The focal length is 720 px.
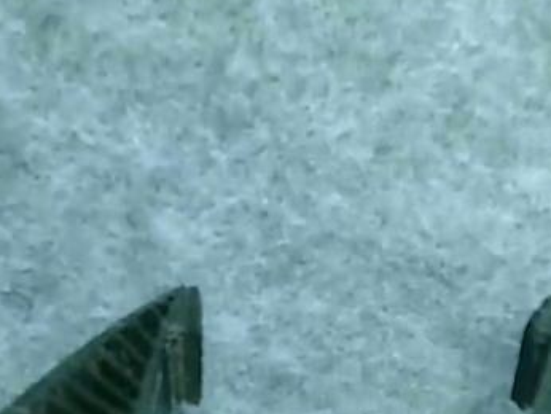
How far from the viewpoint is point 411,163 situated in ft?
0.41

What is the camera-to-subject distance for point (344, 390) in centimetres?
12.6

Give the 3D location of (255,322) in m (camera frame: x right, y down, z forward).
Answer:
(-0.003, 0.020, 0.124)

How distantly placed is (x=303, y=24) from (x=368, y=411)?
0.222ft

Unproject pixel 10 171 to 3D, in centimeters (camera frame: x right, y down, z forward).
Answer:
(-4.4, -0.6, 11.9)

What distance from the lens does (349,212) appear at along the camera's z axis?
124 millimetres

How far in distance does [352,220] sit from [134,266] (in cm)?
3.8

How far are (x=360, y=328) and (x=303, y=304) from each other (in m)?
0.01

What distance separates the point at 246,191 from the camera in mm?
122

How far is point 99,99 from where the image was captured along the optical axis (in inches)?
4.69

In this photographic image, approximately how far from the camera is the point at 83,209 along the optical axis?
0.12 metres

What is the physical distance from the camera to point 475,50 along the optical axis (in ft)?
0.41

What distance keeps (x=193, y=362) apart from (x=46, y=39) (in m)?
0.06

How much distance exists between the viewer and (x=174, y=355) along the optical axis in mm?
106

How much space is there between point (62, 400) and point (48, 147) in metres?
0.04

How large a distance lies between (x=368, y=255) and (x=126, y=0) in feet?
0.20

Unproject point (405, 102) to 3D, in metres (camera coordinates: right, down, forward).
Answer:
(0.022, -0.018, 0.124)

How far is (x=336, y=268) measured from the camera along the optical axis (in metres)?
0.12
